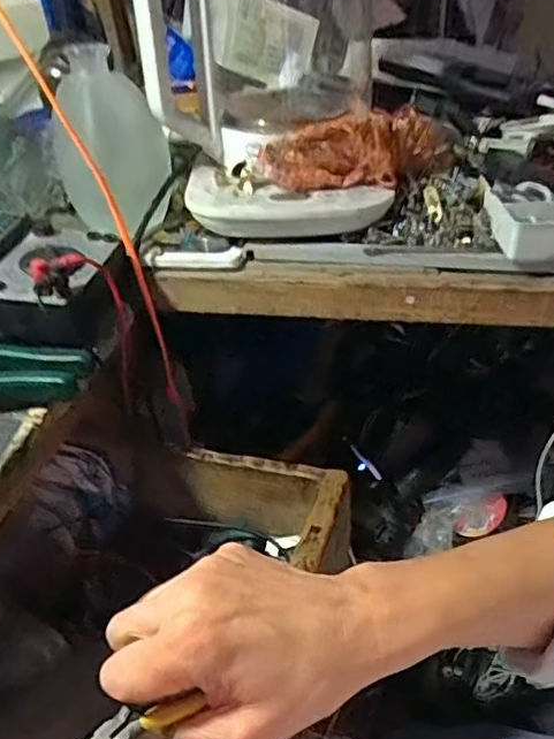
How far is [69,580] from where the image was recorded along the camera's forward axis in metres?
0.515

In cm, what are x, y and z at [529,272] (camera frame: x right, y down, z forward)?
(18.9, -6.6, 51.2)

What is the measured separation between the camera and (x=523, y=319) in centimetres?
50.8

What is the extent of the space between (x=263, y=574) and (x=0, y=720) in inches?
9.82

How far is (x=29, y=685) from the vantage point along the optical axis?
438 mm

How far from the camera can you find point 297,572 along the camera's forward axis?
1.046 ft

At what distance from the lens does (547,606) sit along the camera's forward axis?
31.6 centimetres

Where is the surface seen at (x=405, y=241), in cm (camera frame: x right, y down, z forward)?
(10.2, -9.2, 54.9)

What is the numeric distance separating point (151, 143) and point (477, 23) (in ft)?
6.901

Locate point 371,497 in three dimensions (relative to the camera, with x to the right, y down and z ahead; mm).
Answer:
(115, 160, 783)

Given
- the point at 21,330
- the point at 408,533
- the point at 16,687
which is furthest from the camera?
the point at 408,533

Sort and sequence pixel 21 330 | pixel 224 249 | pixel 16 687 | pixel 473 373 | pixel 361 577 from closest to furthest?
1. pixel 361 577
2. pixel 16 687
3. pixel 21 330
4. pixel 224 249
5. pixel 473 373

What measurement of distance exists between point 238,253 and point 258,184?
0.061 meters

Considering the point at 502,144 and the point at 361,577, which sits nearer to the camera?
the point at 361,577

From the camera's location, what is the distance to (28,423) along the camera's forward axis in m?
0.431

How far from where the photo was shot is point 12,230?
548mm

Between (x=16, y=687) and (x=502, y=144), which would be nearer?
(x=16, y=687)

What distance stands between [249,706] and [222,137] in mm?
476

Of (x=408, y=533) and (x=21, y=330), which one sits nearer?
(x=21, y=330)

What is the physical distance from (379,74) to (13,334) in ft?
1.414

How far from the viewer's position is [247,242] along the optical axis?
0.569 metres

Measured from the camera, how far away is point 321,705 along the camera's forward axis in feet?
0.886

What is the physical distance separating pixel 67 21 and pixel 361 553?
2.479ft
